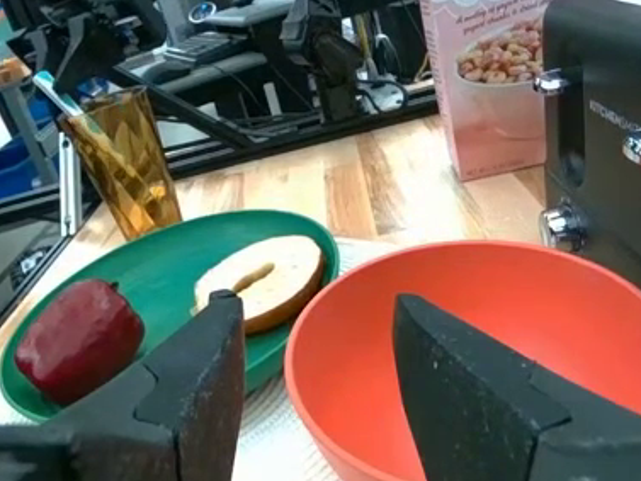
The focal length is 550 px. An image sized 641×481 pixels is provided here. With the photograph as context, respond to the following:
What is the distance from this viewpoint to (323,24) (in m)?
0.67

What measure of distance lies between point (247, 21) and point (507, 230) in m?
1.03

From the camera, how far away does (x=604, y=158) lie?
0.30m

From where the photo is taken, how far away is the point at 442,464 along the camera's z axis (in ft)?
0.28

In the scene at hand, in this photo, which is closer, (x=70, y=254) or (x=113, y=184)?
(x=113, y=184)

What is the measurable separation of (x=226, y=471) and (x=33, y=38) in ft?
1.78

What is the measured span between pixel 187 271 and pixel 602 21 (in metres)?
0.35

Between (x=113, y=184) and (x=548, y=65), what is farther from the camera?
(x=113, y=184)

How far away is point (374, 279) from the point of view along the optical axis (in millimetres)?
284

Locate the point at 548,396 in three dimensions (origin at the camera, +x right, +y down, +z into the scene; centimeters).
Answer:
(2.7, 1.9, 6.9)

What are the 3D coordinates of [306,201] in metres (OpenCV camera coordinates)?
(-0.016, -0.042, 0.595)

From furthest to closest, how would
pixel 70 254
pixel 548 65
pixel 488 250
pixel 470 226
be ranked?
pixel 70 254 → pixel 470 226 → pixel 548 65 → pixel 488 250

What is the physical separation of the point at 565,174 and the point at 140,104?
0.39 meters

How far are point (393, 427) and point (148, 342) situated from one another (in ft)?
0.69

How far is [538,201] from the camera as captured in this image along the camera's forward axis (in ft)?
1.57

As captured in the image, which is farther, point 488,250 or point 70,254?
point 70,254

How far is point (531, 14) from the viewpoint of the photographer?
0.48 metres

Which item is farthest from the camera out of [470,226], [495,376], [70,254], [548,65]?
[70,254]

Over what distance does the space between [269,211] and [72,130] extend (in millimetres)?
217

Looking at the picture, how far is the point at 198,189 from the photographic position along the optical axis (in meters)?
0.72

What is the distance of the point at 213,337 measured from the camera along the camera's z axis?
0.08 m

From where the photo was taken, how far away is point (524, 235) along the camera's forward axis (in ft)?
1.44

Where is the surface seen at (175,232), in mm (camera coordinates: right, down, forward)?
(-135, -8, 505)
